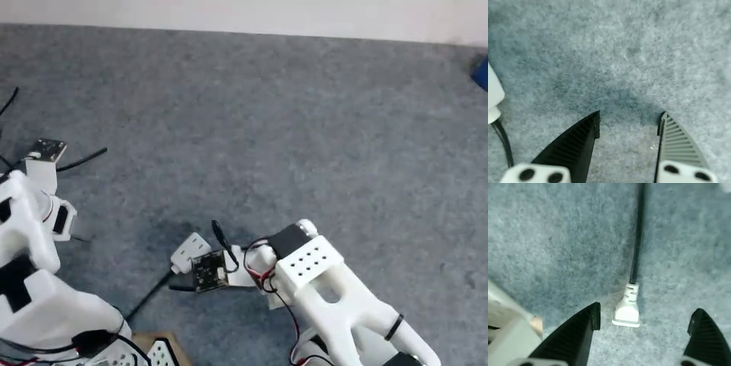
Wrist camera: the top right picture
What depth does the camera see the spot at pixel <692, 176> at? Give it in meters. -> 0.072 meters
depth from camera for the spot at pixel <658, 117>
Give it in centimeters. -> 14.7 centimeters
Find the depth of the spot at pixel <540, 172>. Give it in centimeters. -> 7.2 centimeters
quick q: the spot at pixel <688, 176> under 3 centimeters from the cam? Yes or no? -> no
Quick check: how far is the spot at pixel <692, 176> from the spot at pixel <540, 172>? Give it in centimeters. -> 6.4 centimeters
